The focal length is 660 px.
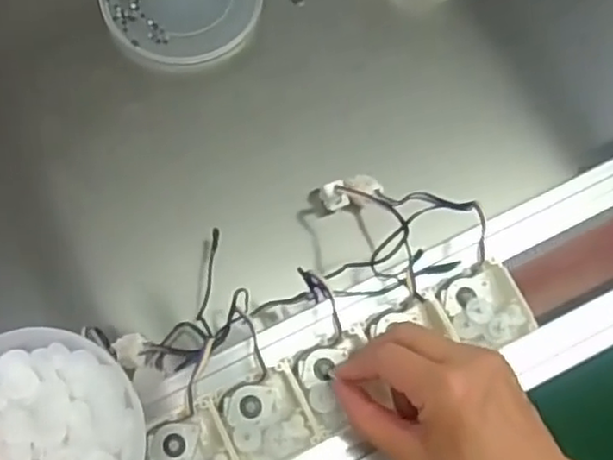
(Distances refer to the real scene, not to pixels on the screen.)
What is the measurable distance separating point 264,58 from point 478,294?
33.7 centimetres

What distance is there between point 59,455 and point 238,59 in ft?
1.495

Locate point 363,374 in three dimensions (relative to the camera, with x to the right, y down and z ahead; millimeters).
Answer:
(29, 79, 376)

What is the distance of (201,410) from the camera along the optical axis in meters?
0.392

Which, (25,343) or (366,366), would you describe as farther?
(366,366)

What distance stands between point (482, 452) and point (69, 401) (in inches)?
7.70

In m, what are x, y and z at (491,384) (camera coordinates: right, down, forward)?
(0.088, 0.076, 0.344)

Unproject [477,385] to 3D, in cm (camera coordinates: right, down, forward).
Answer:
(8.1, 7.5, 33.9)

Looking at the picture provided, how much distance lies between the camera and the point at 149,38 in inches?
24.82

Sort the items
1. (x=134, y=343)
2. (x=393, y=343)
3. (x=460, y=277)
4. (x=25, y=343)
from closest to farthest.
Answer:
(x=25, y=343) → (x=393, y=343) → (x=460, y=277) → (x=134, y=343)

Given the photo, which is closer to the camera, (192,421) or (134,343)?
(192,421)

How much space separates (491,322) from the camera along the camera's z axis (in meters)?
0.430

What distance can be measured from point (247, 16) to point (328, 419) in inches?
16.46

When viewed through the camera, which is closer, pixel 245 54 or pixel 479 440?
pixel 479 440

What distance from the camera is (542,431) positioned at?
1.153ft

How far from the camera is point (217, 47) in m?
0.646

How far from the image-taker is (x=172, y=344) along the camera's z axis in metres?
0.521

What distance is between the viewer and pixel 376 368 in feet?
1.211

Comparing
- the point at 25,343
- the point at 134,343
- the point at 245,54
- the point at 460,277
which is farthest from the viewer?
the point at 245,54

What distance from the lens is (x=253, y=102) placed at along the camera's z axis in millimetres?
665

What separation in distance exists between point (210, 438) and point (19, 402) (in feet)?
0.426

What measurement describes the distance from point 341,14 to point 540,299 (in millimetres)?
331

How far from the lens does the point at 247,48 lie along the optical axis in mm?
652
